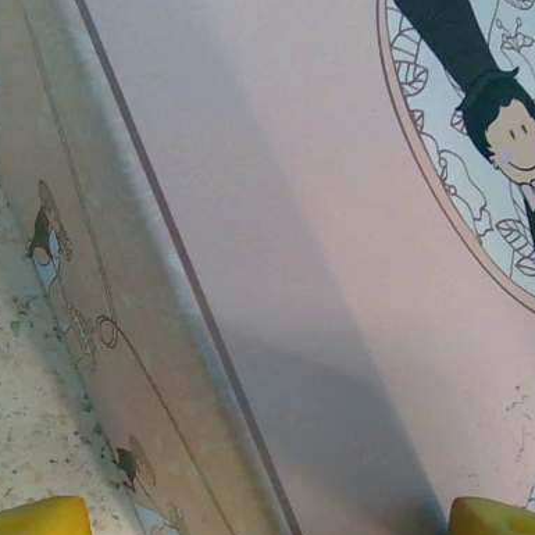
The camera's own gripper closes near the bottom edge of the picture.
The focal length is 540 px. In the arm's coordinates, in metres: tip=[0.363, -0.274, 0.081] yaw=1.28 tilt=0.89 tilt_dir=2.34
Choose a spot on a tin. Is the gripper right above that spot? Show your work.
Tin: at (299, 275)
Where the gripper would land: (264, 528)
Offset right in the picture ≈ -0.003 m
Offset up in the picture ≈ 0.041 m
Picture right, in the arm's axes = (cos(yaw), sin(yaw)) = (cos(1.28), sin(1.28)) = (0.287, 0.958)
Picture up, in the arm's axes = (-sin(yaw), cos(yaw)) = (-0.958, 0.287)
Move = offset right × picture right + offset up × picture up = -0.003 × (0.287, 0.958) + 0.041 × (-0.958, 0.287) = (-0.040, 0.009) m
New position = tip + move = (0.363, -0.274) + (-0.040, 0.009) = (0.323, -0.265) m
Distance to move = √((-0.040)² + 0.009²) = 0.041 m
Lined up (within 0.02 m)? 0.041 ≥ 0.02, so no
